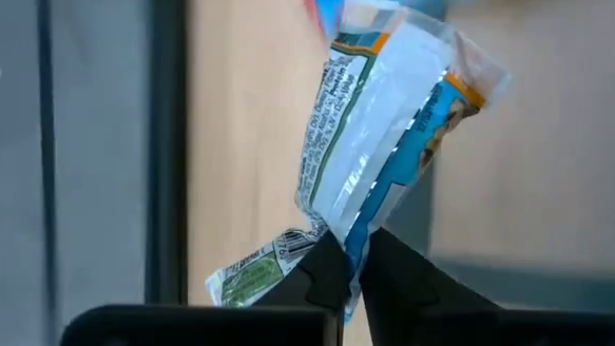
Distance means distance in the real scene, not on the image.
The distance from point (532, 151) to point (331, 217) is 15.2 cm.
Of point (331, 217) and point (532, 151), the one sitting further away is point (532, 151).
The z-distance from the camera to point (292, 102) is 22.0 cm.
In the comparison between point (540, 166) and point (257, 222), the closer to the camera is point (540, 166).
